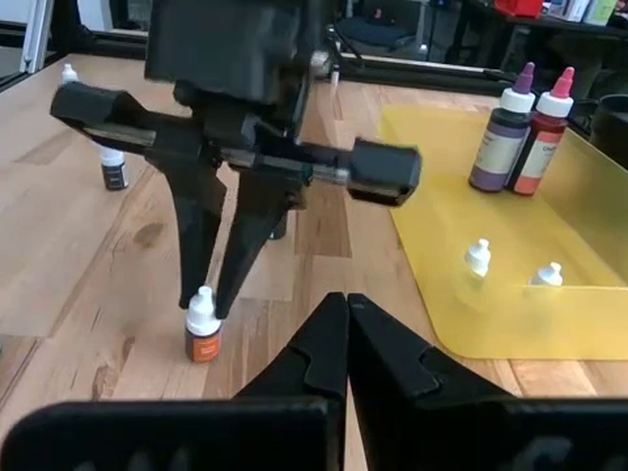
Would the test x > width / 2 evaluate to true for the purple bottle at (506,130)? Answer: yes
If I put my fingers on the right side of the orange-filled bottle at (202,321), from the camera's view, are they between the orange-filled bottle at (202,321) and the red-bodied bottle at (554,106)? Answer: yes
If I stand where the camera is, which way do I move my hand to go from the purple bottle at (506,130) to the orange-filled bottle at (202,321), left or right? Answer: left
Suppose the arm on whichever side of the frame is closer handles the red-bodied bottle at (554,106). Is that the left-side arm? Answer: no
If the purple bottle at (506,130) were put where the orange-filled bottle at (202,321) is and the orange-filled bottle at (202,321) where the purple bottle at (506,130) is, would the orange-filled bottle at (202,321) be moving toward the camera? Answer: no
